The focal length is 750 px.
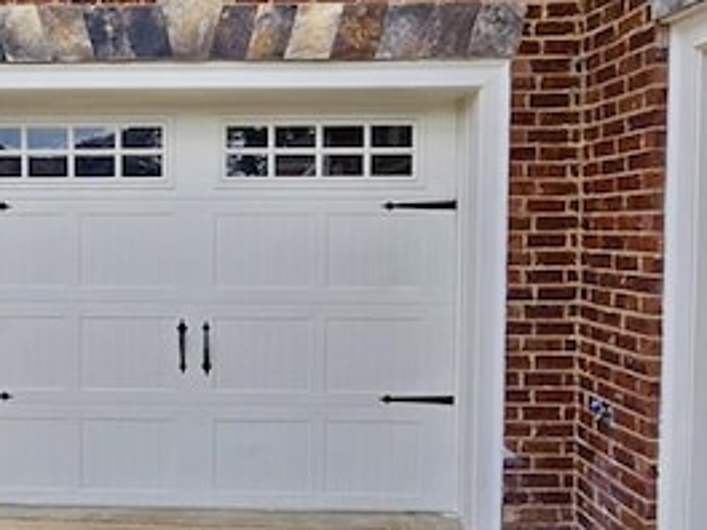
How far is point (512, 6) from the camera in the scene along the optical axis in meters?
3.41

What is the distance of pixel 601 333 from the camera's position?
3.38 meters

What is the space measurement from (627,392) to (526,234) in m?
0.75

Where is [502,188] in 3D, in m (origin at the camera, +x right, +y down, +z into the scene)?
(0.60, -0.33, 3.45)

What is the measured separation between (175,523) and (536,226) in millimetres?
2094

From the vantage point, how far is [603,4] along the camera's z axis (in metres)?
3.34

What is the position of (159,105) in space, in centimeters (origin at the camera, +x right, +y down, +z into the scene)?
(-92, -75, 341)

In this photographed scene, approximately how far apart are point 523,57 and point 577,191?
618mm

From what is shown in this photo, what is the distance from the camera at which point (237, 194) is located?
3.52 meters

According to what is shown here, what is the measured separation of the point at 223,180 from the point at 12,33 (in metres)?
1.16

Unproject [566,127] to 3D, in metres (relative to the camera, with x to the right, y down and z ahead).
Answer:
(0.86, -0.60, 3.51)

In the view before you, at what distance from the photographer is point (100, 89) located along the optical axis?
3.15 meters

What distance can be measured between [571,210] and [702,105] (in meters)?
0.76

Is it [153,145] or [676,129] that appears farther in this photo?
[153,145]

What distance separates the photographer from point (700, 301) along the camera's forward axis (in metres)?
2.92

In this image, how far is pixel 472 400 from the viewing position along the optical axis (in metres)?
3.65

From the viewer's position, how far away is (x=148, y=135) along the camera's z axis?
3.45 metres

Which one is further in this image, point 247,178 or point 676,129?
point 247,178

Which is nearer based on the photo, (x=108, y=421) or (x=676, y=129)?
(x=676, y=129)

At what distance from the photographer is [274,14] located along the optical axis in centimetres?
320

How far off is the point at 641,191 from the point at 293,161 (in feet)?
4.67
